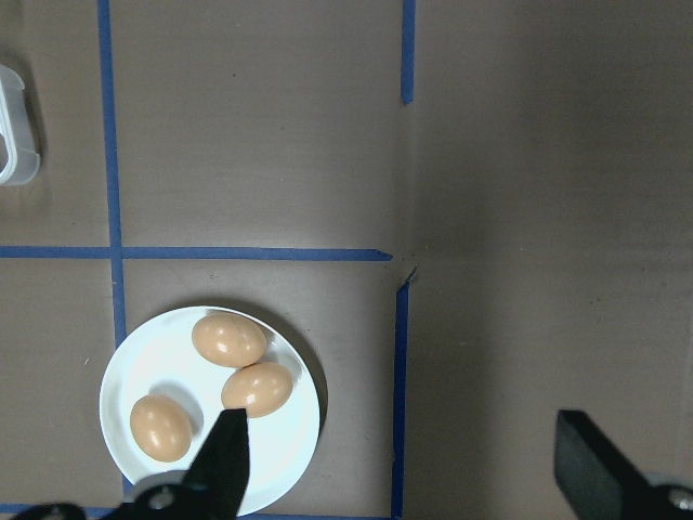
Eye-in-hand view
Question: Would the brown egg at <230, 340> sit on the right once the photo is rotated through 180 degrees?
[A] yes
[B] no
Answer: A

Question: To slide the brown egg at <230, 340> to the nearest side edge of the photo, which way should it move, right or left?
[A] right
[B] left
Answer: B

